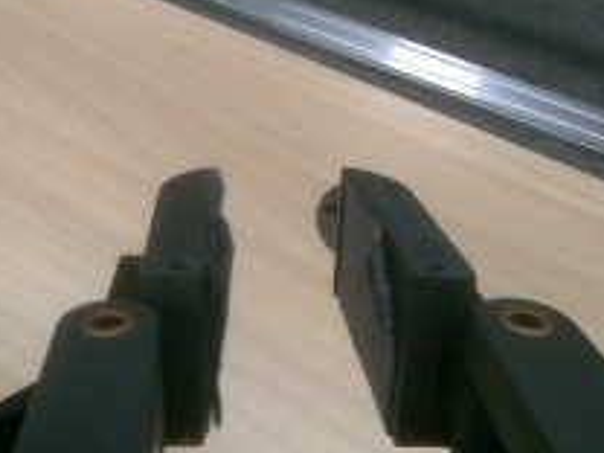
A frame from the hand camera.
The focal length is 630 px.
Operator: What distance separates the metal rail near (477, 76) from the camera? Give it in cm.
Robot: Looks like 121.3 cm.
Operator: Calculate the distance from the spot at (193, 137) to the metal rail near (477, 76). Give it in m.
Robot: ~0.973 m
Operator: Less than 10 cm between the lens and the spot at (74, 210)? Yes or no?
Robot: No
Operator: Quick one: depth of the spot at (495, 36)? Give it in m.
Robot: It's roughly 1.283 m from the lens.
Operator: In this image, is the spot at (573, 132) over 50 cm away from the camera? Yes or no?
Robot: Yes
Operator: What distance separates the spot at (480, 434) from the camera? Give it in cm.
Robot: Depth: 7.5 cm.
